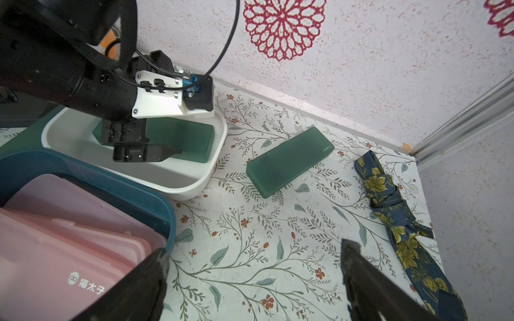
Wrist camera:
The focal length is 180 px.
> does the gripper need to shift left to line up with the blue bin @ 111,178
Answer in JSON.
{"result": true}
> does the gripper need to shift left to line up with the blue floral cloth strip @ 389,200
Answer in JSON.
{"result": false}
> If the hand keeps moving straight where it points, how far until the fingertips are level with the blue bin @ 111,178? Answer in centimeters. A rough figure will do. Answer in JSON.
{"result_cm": 14}
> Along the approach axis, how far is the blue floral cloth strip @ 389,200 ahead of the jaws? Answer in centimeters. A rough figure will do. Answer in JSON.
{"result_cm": 20}
